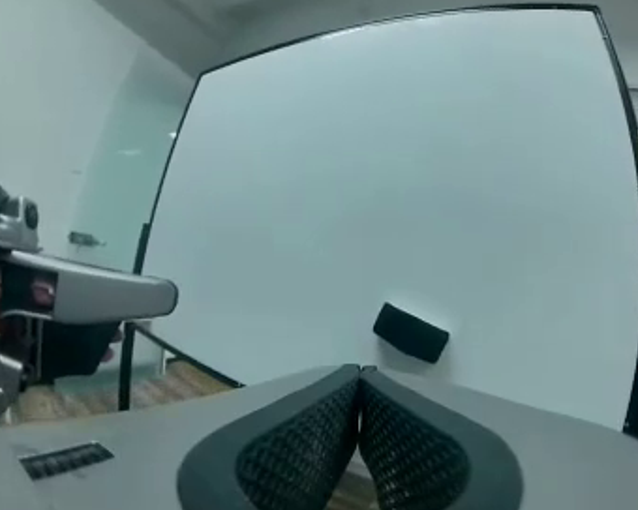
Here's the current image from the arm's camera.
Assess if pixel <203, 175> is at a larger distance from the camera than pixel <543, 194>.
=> Yes.
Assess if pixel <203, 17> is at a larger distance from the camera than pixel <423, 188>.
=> Yes.
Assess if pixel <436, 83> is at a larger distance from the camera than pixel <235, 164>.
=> No.
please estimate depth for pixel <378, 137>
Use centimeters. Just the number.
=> 48.9
